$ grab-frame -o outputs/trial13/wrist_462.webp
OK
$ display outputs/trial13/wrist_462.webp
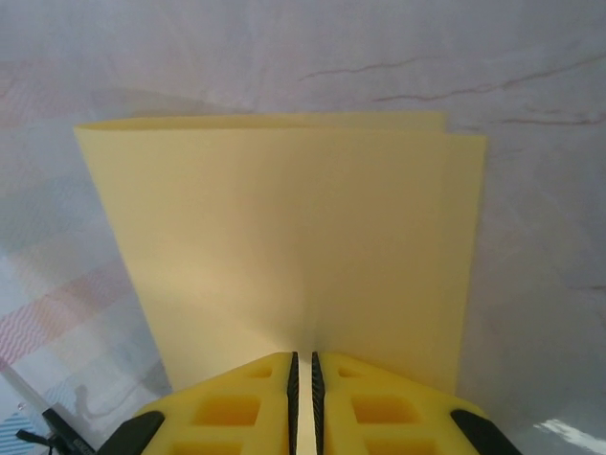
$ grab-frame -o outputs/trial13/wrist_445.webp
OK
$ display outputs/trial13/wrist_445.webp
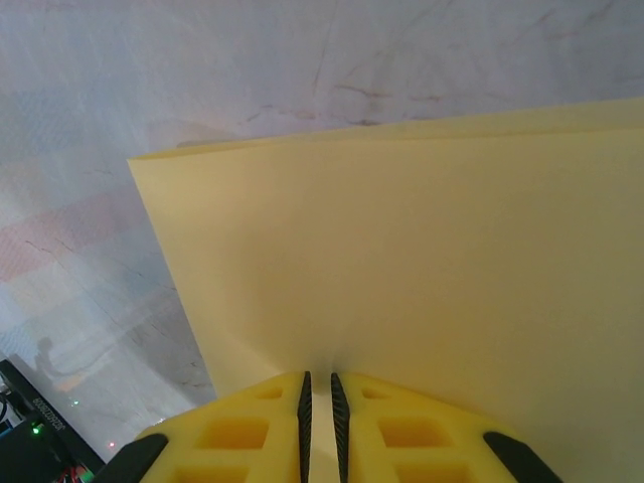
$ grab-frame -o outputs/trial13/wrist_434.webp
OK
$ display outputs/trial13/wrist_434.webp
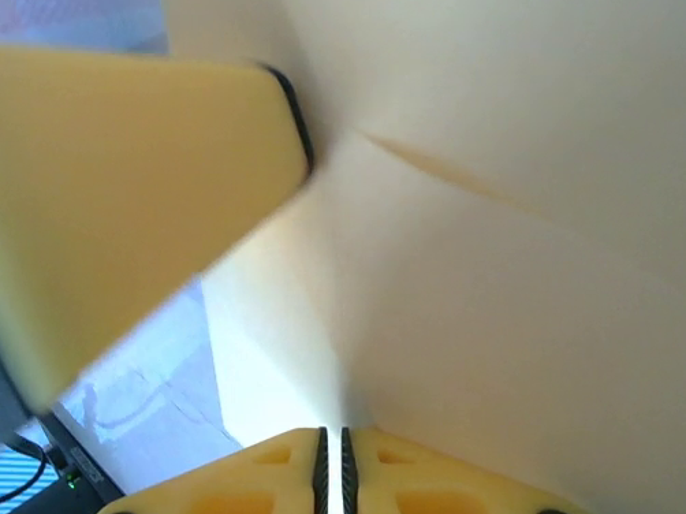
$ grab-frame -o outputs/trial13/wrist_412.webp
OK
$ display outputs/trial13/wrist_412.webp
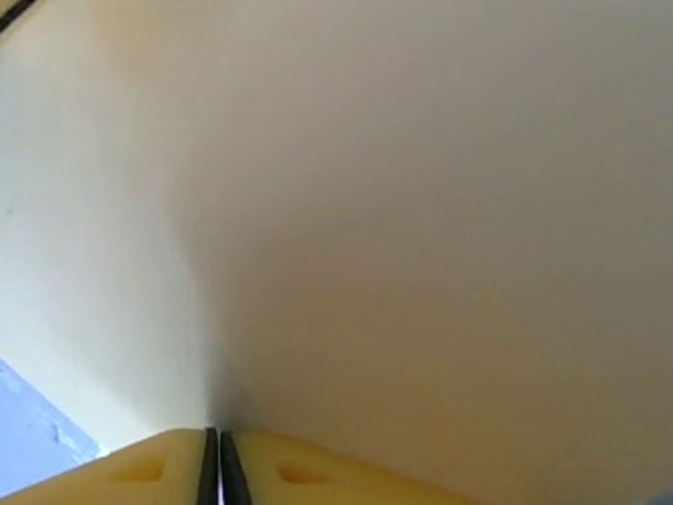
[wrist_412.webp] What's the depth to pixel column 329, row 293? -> 74 mm
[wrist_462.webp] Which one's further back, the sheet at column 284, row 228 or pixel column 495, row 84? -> the sheet at column 284, row 228
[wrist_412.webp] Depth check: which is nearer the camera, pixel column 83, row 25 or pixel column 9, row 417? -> pixel column 83, row 25
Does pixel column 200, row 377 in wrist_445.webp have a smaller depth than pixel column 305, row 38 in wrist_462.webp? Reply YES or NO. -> NO
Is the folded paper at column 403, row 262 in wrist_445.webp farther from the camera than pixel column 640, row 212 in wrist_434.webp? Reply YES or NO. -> YES
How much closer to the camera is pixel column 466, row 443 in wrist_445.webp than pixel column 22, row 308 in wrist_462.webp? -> 225 mm
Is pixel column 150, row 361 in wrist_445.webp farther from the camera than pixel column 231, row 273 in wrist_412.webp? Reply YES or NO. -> YES
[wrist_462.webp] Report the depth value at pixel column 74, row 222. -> 152 mm
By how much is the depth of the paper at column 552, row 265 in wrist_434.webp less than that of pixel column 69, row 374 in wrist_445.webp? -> 209 mm
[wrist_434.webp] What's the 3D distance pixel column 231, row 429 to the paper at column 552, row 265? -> 108 mm
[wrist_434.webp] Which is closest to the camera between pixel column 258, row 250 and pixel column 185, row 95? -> pixel column 185, row 95
